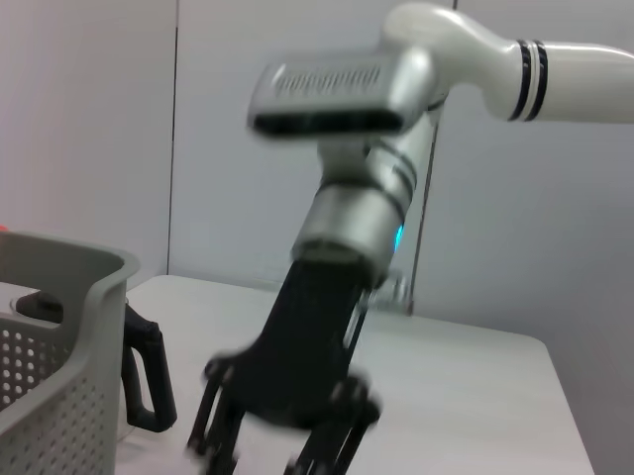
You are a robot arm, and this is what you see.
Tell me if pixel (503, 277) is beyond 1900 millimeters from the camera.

Nope

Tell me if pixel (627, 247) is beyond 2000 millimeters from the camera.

Nope

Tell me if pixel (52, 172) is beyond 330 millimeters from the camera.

Yep

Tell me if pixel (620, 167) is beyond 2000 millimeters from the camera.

Nope

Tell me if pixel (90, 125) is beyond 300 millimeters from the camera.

Yep

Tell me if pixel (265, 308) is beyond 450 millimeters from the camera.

Yep

